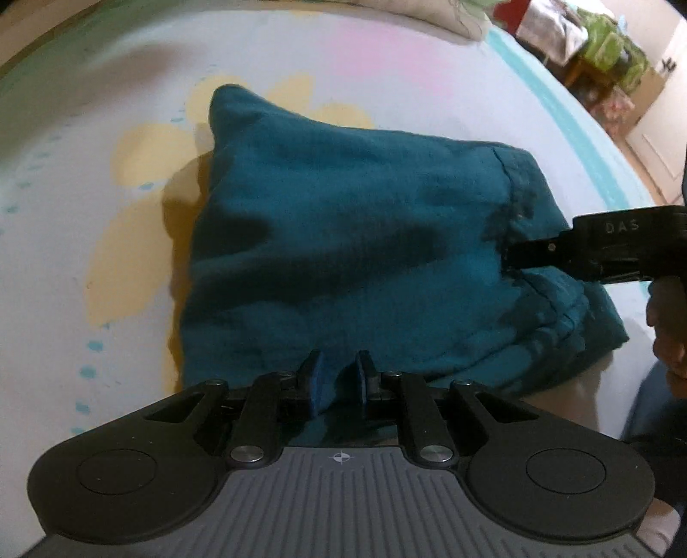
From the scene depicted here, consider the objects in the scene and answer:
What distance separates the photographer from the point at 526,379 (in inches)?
6.60

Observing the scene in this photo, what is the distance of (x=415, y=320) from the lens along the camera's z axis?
16.1 centimetres

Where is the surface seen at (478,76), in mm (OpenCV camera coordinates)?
(208, -319, 372)

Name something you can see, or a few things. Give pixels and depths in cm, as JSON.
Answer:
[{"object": "pale bed sheet", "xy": [64, 266], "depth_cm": 16.1}]

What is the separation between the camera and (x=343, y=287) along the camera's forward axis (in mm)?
157

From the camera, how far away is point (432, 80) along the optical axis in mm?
332

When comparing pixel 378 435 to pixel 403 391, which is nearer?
pixel 403 391

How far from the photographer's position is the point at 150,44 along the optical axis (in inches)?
12.32

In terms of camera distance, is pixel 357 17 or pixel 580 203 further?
pixel 357 17

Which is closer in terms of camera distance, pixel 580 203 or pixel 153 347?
pixel 153 347

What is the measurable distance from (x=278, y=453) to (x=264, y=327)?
9.0 cm

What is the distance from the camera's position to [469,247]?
0.182 meters

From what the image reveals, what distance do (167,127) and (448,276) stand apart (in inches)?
10.21

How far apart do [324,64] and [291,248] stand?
0.958 ft

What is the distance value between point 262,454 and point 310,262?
0.334 ft

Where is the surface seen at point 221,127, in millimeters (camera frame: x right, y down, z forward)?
(-76, -104, 179)

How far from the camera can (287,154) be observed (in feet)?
0.556

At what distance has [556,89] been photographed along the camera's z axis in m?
0.449
